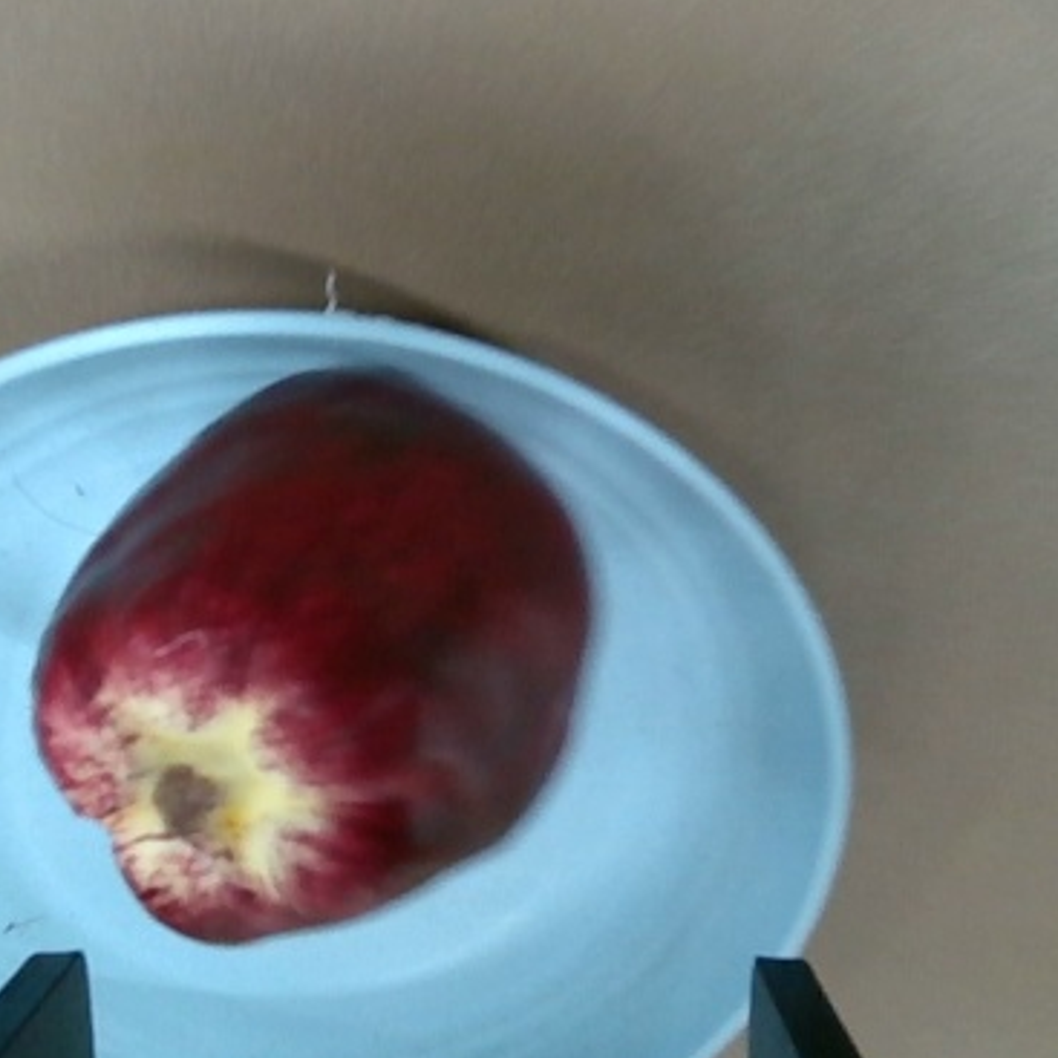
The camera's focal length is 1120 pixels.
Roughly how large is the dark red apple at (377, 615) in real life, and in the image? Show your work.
Actual span ≈ 7.9 cm
Opposite edges: (96, 818), (552, 490)
Apparent span = √((552 - 96)² + (818 - 490)²) = 562 px
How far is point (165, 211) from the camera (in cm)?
16.9
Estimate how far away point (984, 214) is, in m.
0.182
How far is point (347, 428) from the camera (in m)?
0.150
